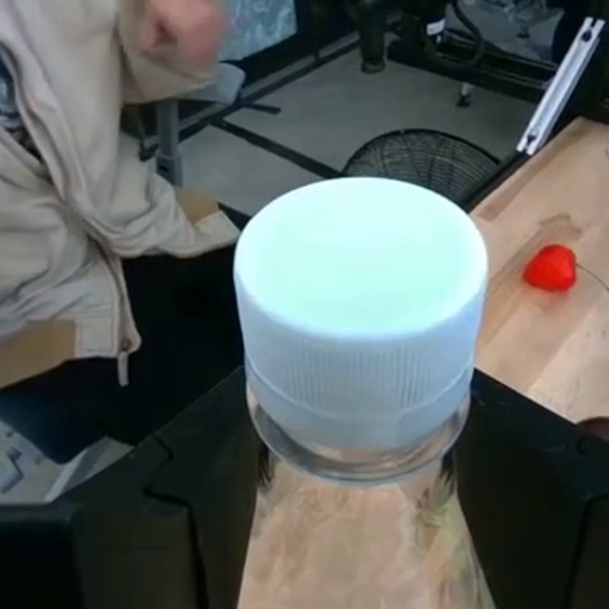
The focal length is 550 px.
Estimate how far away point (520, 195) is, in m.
0.546
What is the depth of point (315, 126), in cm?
235.0
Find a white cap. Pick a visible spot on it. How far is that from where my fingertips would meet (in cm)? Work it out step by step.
Where the fingertips would meet: pixel (363, 394), depth: about 10.9 cm
White cap: pixel (359, 261), depth: about 6.3 cm
Ahead = object depth - fingertip depth = 6.3 - 10.9 = -4.6 cm
Right of the fingertips: about -0.5 cm
Down from the fingertips: about -2.3 cm
Distance = sqrt(ahead^2 + right^2 + down^2) = sqrt((-4.6)^2 + (-0.5)^2 + (-2.3)^2) = 5.2 cm
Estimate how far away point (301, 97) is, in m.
2.552
